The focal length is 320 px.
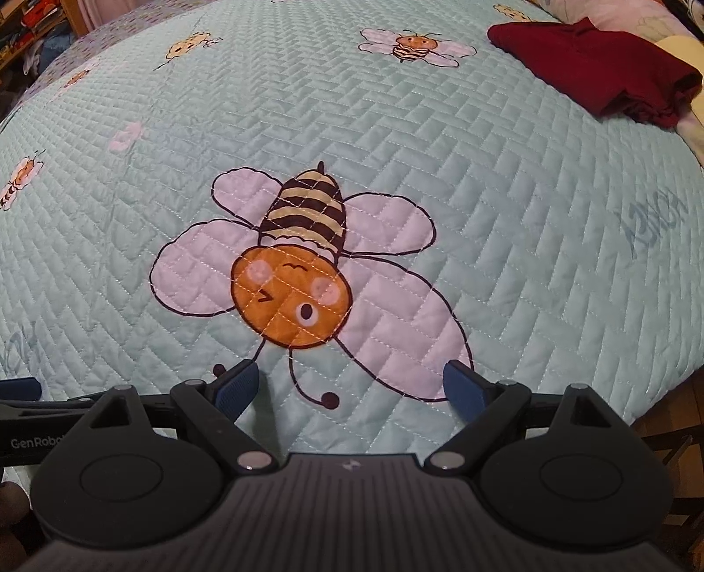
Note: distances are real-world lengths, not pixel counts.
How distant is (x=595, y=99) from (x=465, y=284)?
0.900 ft

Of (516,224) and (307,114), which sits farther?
(307,114)

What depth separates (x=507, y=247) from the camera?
0.581ft

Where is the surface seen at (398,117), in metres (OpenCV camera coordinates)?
(0.035, -0.130, 0.230)

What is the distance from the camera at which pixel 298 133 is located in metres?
0.227

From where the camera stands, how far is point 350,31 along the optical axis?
329 millimetres

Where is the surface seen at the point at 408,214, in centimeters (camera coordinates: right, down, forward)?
(3.2, -4.2, 18.8)

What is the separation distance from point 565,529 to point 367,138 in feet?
0.776

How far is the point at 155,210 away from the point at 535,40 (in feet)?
1.501

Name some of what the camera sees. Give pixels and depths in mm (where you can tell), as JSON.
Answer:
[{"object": "pillow", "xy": [678, 49]}, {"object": "folded dark red garment", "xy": [590, 66], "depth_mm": 250}, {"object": "large printed bee", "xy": [295, 273], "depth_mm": 175}, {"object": "bed", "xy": [506, 185], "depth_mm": 196}]

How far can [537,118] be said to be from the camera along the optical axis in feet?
0.759

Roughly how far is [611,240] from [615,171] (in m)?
0.085

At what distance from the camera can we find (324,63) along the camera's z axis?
0.285 meters

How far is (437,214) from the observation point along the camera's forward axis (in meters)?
0.187

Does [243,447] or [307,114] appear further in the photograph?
[307,114]

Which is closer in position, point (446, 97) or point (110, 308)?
point (110, 308)

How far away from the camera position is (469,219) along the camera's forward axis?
185mm

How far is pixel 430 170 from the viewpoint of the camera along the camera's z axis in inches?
7.95
